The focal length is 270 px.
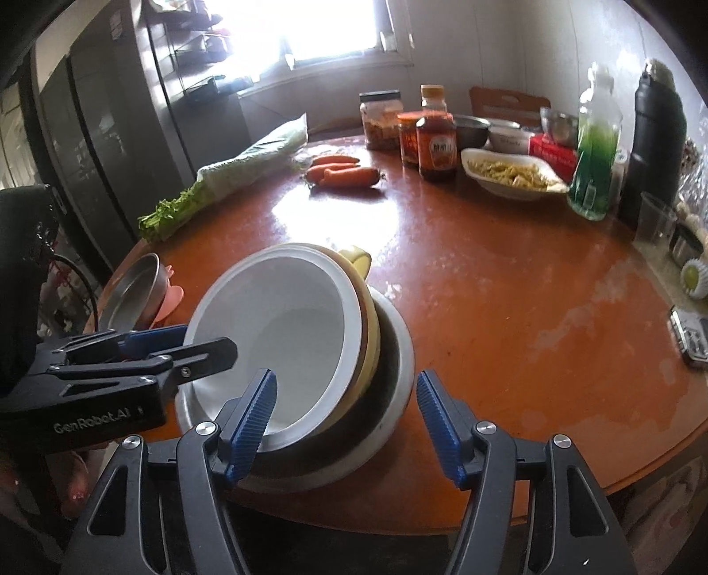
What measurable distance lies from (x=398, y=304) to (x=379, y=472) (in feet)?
0.427

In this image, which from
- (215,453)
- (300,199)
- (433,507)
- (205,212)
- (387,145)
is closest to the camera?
(215,453)

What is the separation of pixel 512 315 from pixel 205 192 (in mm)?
510

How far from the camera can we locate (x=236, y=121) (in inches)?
42.85

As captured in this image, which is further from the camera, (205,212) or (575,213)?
(205,212)

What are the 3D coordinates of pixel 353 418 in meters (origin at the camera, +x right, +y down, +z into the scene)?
(0.002, 0.051, 0.111)

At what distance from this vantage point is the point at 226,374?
153 millimetres

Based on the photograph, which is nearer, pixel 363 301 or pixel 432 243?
pixel 363 301

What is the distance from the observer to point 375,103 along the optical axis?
1.546 ft

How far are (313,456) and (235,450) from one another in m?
0.043

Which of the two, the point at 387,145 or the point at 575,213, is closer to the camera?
the point at 575,213

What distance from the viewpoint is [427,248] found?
0.265 metres

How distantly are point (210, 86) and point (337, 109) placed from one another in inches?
26.52

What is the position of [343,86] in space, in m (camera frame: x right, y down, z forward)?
(-0.031, -1.088, 1.055)

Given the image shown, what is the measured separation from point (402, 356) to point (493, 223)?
247 mm

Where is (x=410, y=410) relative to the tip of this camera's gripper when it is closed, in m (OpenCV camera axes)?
(0.037, 0.031, 0.029)

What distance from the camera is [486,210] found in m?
0.303

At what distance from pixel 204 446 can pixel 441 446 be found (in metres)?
0.075

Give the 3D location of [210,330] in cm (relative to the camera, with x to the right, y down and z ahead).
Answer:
(-8.5, 1.7, 15.1)

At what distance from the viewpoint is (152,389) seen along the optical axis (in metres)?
0.079

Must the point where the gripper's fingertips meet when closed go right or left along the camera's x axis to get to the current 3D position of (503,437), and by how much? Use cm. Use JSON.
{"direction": "right", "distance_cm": 4.6}

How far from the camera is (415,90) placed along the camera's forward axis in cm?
103.5

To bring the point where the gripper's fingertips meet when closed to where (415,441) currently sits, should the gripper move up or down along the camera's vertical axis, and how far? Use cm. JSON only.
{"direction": "down", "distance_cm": 4.6}

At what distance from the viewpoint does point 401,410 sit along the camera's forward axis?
109 millimetres

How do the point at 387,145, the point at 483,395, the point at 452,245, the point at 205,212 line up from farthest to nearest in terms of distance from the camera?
the point at 387,145, the point at 205,212, the point at 452,245, the point at 483,395

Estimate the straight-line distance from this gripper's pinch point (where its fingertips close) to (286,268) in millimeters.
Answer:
70

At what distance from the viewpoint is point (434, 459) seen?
133 millimetres
